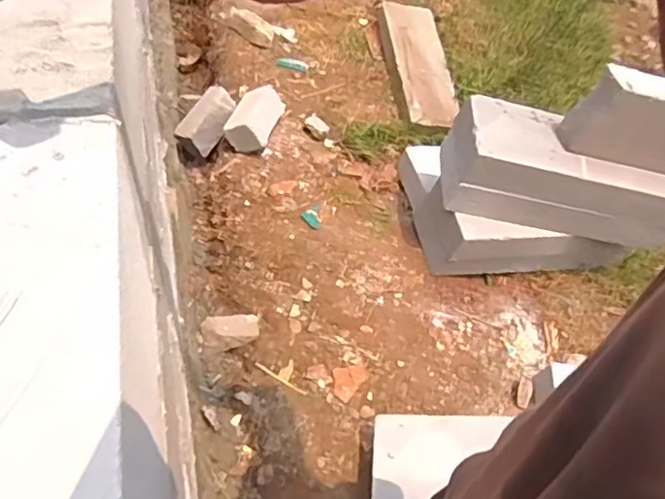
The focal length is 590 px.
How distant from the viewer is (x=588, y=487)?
11.38 inches

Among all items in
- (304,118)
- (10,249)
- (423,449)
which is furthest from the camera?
(304,118)

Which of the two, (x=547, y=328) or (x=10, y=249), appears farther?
(x=547, y=328)

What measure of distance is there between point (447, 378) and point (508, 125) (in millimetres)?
610

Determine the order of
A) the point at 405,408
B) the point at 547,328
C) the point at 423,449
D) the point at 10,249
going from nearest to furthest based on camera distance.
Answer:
1. the point at 10,249
2. the point at 423,449
3. the point at 405,408
4. the point at 547,328

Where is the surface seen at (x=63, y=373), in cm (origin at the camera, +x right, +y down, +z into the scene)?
(-12.3, 5.7, 27.2)

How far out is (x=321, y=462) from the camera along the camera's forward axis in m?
1.264

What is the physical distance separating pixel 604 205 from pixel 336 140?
0.765 metres

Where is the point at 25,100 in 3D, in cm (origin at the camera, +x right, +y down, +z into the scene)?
(-20.5, -10.0, 39.6)

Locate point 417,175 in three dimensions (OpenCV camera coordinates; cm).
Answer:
(23.6, -20.5, 164.1)

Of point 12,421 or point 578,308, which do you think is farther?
point 578,308

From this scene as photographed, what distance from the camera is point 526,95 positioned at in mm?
1985

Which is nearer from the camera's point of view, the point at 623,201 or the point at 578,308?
the point at 623,201

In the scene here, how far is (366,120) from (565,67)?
75.4 centimetres

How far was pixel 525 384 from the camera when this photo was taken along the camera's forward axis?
1427 mm

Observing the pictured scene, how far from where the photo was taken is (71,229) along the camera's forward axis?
1.065ft

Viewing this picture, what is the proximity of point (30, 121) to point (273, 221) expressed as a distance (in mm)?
1171

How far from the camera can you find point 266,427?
50.50 inches

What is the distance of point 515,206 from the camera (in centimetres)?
140.3

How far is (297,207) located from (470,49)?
91.8 cm

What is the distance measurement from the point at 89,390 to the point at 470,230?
122.9 cm

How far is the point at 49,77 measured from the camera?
41.9cm

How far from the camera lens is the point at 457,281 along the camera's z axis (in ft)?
5.200
